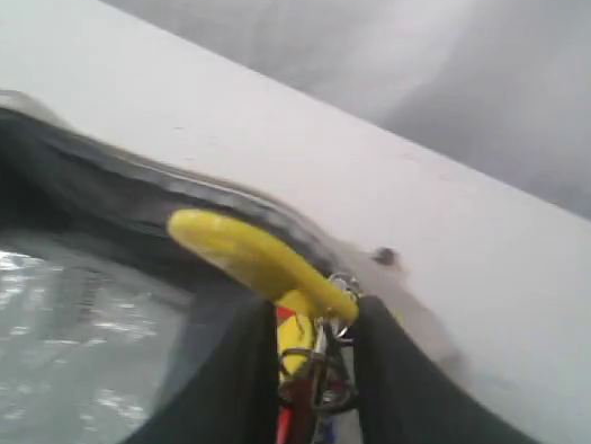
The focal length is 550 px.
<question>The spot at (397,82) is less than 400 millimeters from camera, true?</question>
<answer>No.</answer>
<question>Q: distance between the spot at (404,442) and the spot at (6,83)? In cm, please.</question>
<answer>The distance is about 66.9 centimeters.</answer>
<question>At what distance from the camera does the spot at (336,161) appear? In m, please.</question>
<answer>Maybe 0.657 meters.</answer>
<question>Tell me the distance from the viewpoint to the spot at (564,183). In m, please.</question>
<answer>Its depth is about 0.748 meters.</answer>
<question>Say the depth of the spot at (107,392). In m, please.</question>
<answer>That's 0.376 meters.</answer>
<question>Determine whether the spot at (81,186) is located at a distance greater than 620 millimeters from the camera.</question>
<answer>No.</answer>
